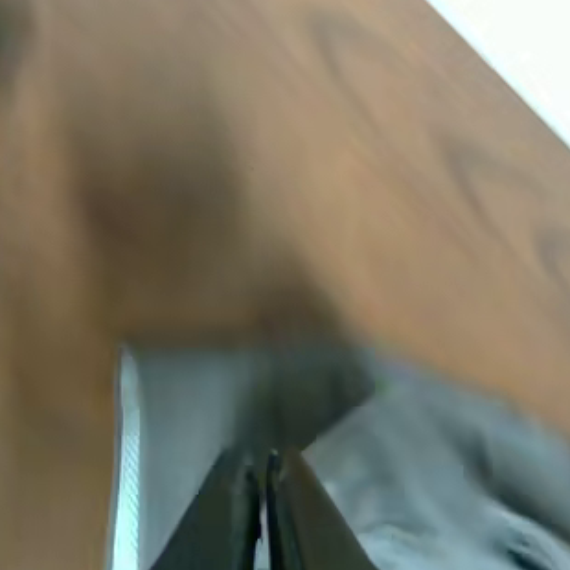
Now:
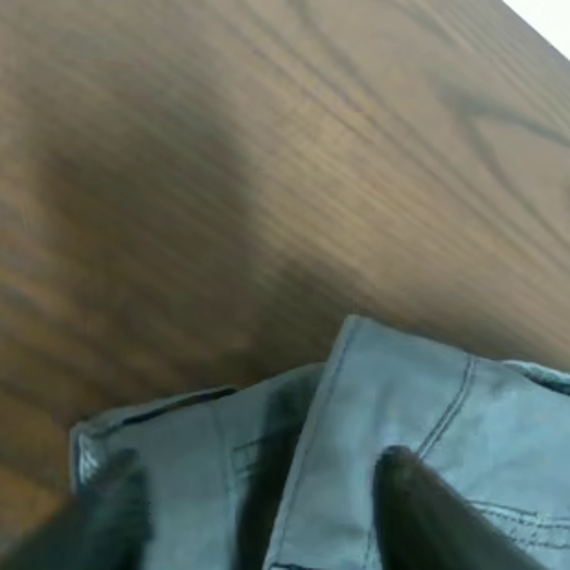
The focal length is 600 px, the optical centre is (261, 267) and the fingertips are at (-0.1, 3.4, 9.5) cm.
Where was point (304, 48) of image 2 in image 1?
[329, 93]
